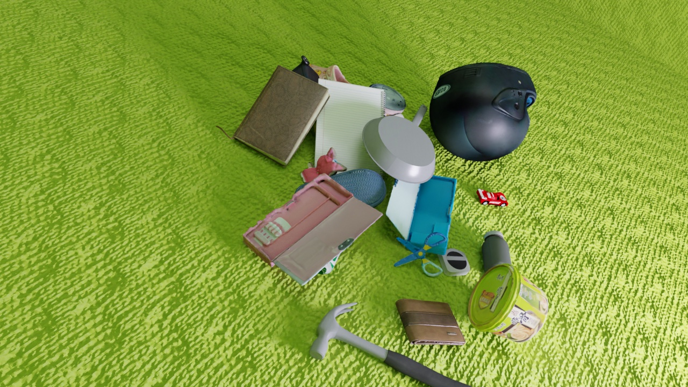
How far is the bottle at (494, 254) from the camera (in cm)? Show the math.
Opposite edges: (488, 231), (488, 270)
Real span ≈ 8.7 cm
Span in pixels = 270 − 231 = 39 px
Focal length ≈ 490 px
Distance = focal length × real span ÷ span in pixels = 490 × 8.7 ÷ 39 = 109.3 cm
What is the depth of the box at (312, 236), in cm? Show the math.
Opposite edges: (269, 264), (352, 194)
Real span ≈ 21.6 cm
Span in pixels = √((352 − 269)² + (264 − 194)²) = 109 px
Distance = focal length × real span ÷ span in pixels = 490 × 21.6 ÷ 109 = 97.1 cm
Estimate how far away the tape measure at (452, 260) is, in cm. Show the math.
Opposite edges: (440, 262), (468, 262)
Real span ≈ 6.4 cm
Span in pixels = 468 − 440 = 28 px
Distance = focal length × real span ÷ span in pixels = 490 × 6.4 ÷ 28 = 112.0 cm
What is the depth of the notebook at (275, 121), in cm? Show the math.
Opposite edges: (306, 77), (259, 152)
Real span ≈ 20.7 cm
Span in pixels = √((306 − 259)² + (152 − 77)²) = 89 px
Distance = focal length × real span ÷ span in pixels = 490 × 20.7 ÷ 89 = 114.0 cm
